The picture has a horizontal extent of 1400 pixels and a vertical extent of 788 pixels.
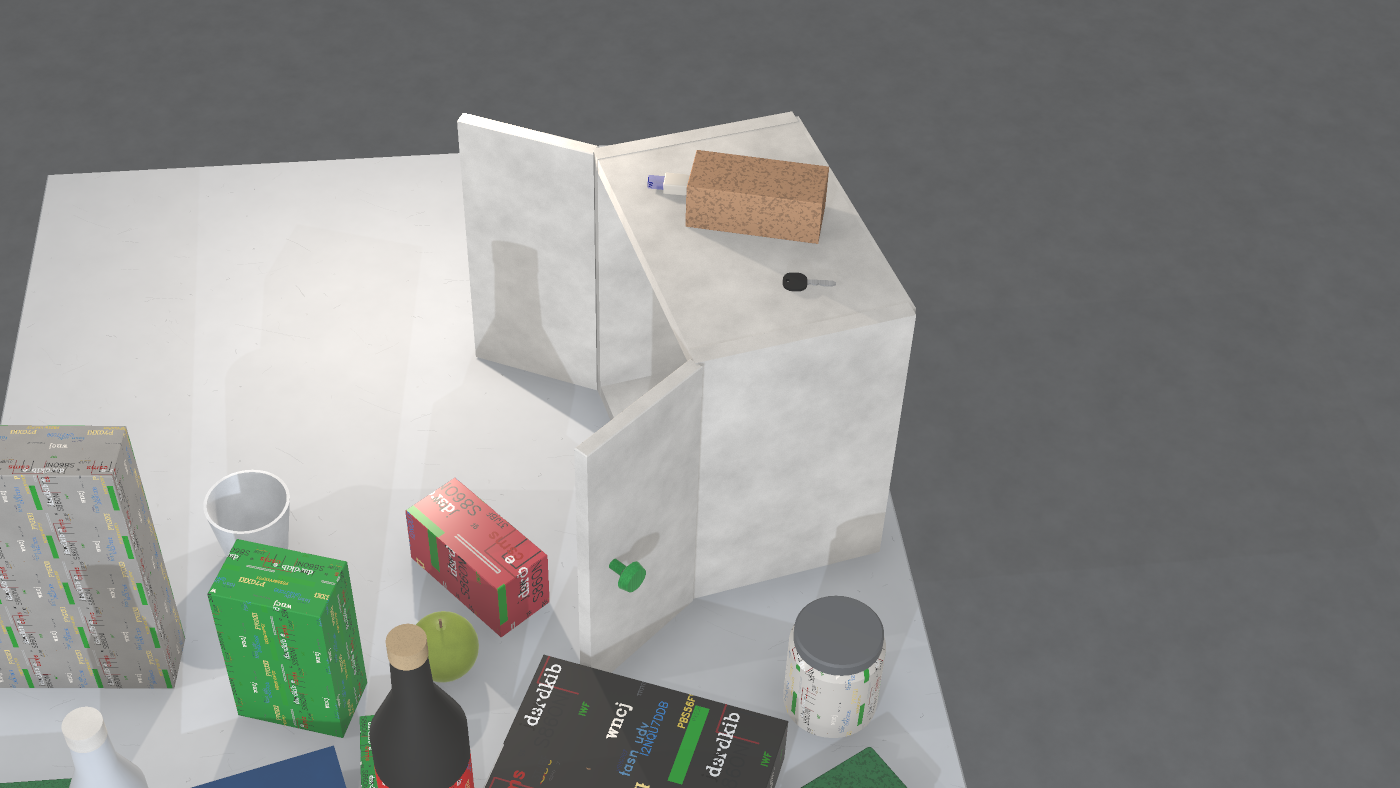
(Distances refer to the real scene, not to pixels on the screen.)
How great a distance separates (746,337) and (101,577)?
0.58 metres

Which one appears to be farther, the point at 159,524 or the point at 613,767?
the point at 159,524

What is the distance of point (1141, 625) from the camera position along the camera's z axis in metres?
2.84

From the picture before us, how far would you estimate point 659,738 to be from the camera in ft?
5.23

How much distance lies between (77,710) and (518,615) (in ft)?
1.50

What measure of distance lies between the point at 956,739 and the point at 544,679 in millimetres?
1197

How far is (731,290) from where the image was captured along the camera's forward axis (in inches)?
63.43

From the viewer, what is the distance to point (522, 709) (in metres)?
1.61

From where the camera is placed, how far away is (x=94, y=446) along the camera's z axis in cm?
150.1

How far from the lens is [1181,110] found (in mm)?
3765

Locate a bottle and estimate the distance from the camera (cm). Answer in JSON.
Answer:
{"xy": [418, 722], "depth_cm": 140.2}

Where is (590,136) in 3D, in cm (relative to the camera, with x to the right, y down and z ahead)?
(-21.5, -50.7, 364.9)

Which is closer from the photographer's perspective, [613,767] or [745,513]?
[613,767]

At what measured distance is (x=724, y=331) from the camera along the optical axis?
157.5 centimetres

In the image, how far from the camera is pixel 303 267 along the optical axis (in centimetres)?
208.9

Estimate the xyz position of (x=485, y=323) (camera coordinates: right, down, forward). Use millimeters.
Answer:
(-226, -74, 1951)

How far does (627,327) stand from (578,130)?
71.87 inches

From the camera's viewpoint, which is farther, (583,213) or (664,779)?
(583,213)
